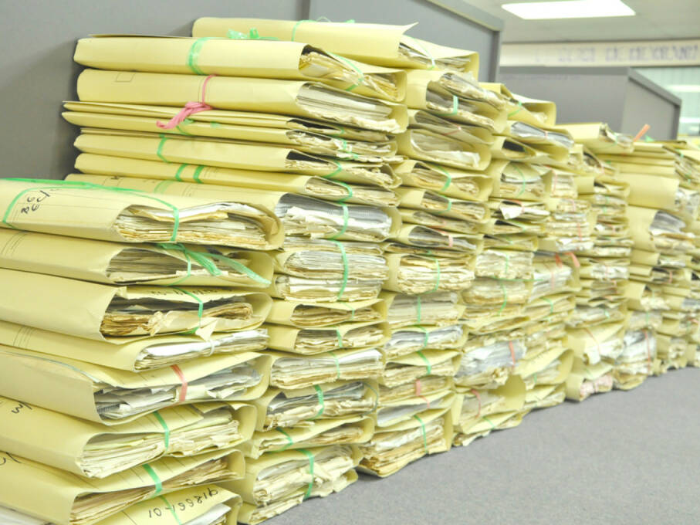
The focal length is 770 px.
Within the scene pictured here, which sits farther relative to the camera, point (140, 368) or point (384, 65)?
point (384, 65)

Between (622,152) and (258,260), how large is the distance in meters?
2.68

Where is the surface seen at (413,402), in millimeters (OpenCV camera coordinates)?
(208, 462, 2536)

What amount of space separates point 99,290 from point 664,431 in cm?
274

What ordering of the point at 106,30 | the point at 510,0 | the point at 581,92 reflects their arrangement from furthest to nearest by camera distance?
the point at 510,0
the point at 581,92
the point at 106,30

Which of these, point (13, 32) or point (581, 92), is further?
point (581, 92)

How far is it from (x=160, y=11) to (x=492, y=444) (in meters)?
1.92

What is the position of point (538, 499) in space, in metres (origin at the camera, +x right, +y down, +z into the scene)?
(0.58, 0.73, 2.39)

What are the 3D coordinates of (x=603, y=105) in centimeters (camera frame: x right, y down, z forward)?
(146, -90, 445)

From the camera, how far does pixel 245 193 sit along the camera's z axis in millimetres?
1952

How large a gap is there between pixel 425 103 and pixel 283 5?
615mm

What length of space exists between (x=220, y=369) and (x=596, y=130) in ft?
8.17

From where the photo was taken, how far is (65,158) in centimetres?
216

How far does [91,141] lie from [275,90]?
1.95ft

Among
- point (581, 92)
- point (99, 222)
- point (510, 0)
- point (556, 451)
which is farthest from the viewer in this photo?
point (510, 0)

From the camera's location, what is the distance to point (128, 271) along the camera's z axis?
1.53 metres

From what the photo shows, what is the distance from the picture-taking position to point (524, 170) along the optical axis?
2.97 meters

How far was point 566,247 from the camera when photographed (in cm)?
338

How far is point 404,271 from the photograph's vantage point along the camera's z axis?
237 centimetres

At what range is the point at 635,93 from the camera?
4.65 m

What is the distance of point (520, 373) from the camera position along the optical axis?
317cm

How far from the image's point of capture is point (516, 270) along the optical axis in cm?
297

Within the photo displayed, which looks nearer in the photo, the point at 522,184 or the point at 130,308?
the point at 130,308
